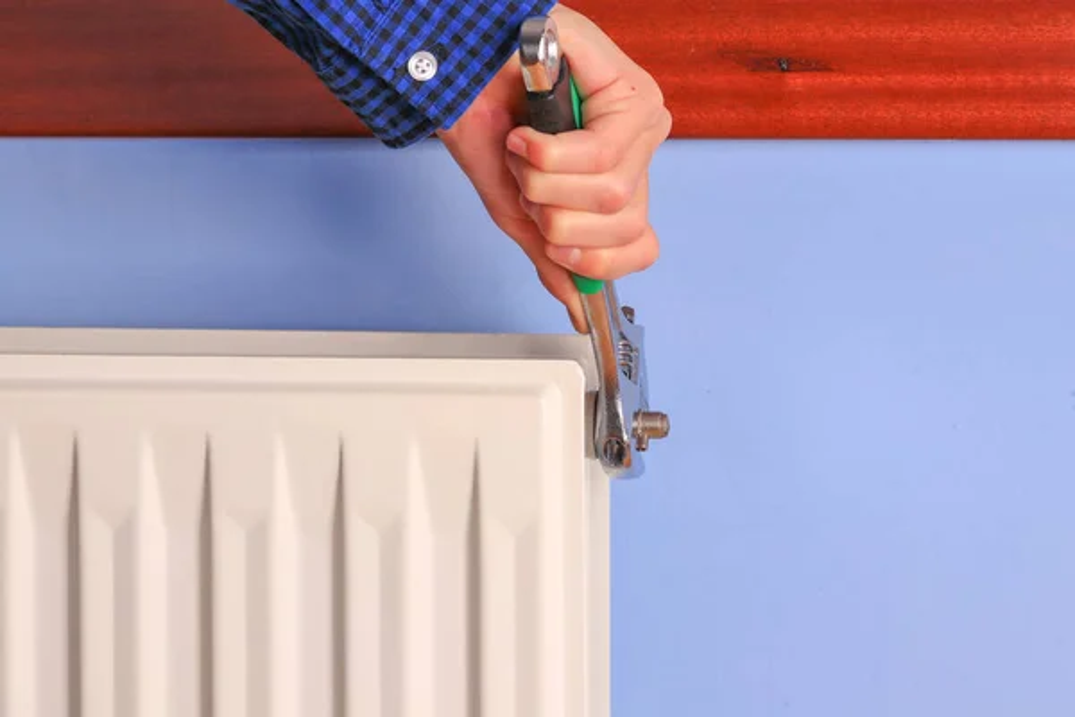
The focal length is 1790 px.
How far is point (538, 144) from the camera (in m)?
0.857
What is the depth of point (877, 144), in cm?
108.6
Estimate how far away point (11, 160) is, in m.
1.134
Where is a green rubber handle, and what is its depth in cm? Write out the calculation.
Position in the image: (561, 120)
Opposite edges: (561, 58), (586, 293)
Size in the image = √((586 − 561)² + (293 − 58)²) = 236 px
Actual size ≈ 11.2 cm
Distance = focal length × actual size / size in the image = 1790 × 11.2 / 236 = 84.9 cm
